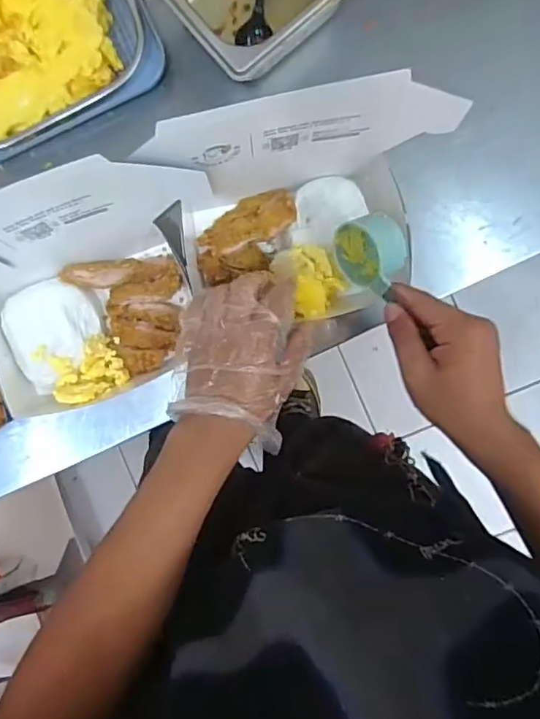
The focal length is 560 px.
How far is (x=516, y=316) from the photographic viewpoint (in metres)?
1.381

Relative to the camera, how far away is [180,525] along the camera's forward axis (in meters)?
0.401

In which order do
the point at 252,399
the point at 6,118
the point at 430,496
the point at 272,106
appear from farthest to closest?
the point at 430,496 → the point at 6,118 → the point at 252,399 → the point at 272,106

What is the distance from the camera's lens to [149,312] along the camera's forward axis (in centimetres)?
51.2

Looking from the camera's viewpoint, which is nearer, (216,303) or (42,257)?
(216,303)

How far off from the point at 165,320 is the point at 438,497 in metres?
0.307

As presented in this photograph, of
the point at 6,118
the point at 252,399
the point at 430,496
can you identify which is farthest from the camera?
the point at 430,496

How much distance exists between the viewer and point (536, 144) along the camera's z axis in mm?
590

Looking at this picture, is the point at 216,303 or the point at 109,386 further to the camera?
the point at 109,386

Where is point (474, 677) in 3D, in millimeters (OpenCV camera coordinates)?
(93, 146, 281)

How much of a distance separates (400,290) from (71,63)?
1.148 ft

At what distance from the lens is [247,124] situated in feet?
1.282

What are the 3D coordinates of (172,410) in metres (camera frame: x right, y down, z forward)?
(-0.080, 0.040, 0.447)

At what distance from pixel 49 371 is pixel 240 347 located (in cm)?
19.6

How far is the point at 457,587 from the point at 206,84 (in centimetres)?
47.7

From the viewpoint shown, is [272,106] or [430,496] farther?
[430,496]

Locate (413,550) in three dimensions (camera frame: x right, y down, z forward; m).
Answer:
(0.092, 0.123, 0.385)

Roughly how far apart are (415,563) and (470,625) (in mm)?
62

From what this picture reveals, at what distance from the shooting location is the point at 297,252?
1.618 feet

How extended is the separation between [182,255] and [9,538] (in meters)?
0.955

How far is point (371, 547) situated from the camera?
0.387 metres

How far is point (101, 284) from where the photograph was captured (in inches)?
20.07

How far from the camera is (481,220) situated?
537mm
